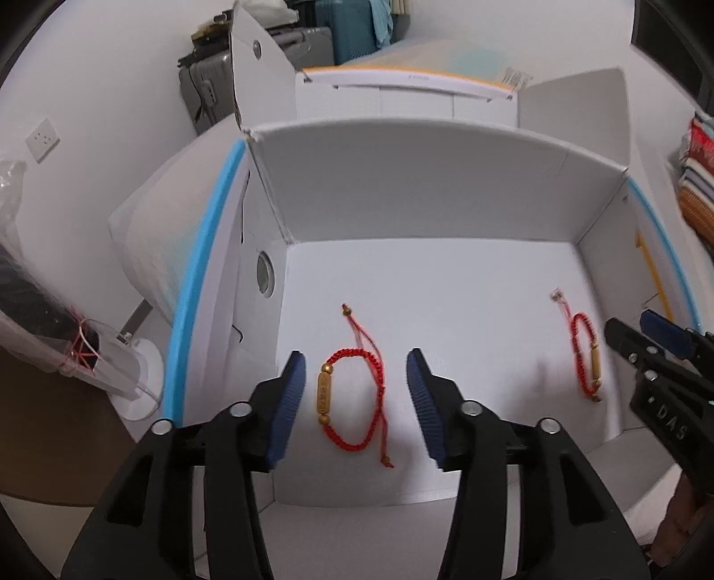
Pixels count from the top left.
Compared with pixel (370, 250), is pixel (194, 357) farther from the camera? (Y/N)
N.
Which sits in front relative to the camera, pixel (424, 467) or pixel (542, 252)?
Pixel (424, 467).
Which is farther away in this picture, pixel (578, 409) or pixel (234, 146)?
Pixel (578, 409).
